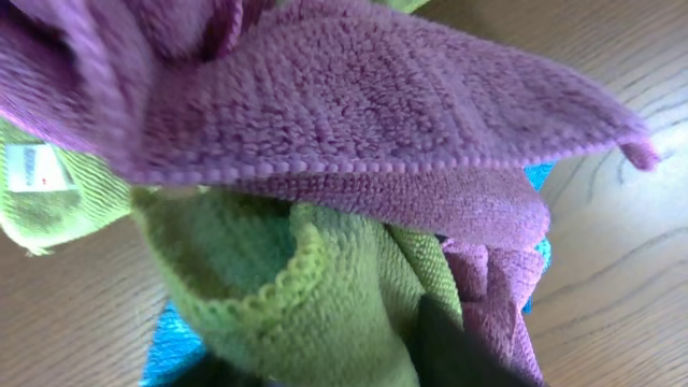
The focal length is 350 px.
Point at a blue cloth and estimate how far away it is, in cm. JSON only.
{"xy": [177, 349], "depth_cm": 17.4}
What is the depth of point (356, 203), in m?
0.074
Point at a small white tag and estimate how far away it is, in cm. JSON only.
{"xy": [37, 171], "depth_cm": 15.5}
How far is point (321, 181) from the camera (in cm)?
6.7
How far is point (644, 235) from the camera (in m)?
0.229
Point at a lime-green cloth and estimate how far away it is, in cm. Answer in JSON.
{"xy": [46, 218], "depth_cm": 15.8}
